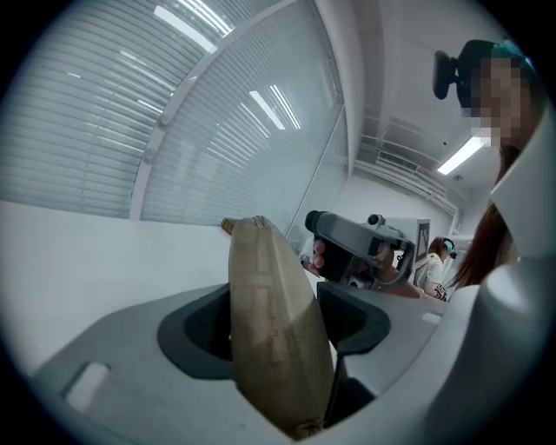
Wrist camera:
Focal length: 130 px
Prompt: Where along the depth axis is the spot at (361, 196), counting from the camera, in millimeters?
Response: Approx. 3057mm.

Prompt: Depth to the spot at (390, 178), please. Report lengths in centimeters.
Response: Approx. 252.9cm.

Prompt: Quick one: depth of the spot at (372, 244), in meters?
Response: Approx. 0.120m.

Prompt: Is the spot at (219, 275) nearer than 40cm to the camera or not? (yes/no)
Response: Yes.

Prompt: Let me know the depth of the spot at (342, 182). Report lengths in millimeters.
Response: Approx. 2623mm.

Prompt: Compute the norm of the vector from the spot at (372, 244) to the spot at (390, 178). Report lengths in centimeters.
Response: Approx. 370.7cm.

